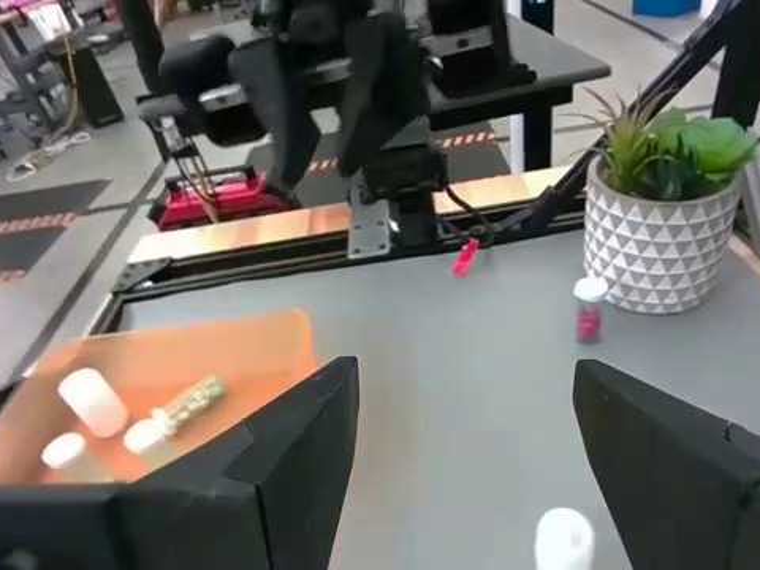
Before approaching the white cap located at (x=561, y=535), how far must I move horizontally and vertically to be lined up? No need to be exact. right by 7 centimetres; down by 17 centimetres
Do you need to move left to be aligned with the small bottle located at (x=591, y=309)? no
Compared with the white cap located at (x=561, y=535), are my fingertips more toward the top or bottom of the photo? top
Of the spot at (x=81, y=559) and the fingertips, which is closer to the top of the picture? the fingertips
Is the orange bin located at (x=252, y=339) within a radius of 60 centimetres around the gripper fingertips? yes
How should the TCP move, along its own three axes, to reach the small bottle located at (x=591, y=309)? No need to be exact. right by 14 centimetres; down by 12 centimetres; forward by 33 centimetres
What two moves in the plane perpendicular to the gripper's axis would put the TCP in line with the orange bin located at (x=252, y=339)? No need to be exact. left by 17 centimetres; down by 15 centimetres
